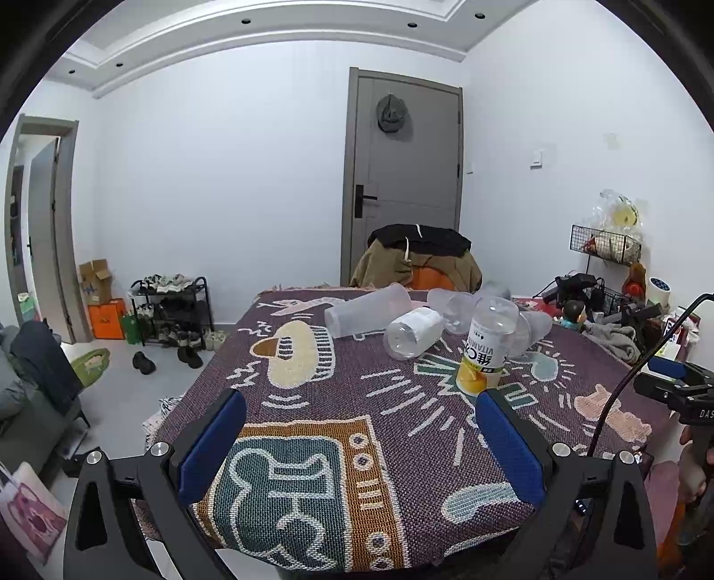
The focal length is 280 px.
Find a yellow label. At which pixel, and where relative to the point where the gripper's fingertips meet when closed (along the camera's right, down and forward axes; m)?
(486, 352), offset (0.160, 0.018, 0.188)

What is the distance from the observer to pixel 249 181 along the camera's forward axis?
167.0 cm

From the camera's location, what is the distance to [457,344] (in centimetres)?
49.7

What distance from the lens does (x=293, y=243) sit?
6.196 ft

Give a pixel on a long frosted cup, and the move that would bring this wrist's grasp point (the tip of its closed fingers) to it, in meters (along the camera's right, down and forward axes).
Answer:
(366, 314), offset (0.014, -0.026, 0.372)

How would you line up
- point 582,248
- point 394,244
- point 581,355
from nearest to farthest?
point 581,355, point 582,248, point 394,244

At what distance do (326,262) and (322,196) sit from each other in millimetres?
479

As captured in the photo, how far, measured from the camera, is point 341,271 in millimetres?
2006

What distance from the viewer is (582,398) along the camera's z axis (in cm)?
31.3

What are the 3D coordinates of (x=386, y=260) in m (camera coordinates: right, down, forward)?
(0.130, -0.236, 1.286)

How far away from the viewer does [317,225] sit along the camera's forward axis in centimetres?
186.5

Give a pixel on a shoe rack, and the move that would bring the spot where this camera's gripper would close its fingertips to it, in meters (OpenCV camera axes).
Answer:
[172,307], offset (-1.389, -0.053, 1.567)

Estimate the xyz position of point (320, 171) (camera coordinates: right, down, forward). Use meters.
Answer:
(-0.269, -0.959, 1.725)

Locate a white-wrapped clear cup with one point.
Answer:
(412, 333)

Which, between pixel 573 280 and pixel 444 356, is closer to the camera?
pixel 444 356

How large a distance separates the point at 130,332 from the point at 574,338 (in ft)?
8.812

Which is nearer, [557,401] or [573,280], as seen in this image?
[557,401]

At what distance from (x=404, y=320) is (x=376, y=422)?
180mm

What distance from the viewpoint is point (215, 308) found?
196.7 centimetres

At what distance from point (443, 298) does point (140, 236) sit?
2283 millimetres

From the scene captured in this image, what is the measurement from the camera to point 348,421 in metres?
0.304

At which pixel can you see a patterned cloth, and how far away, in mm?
(312, 401), 331 mm
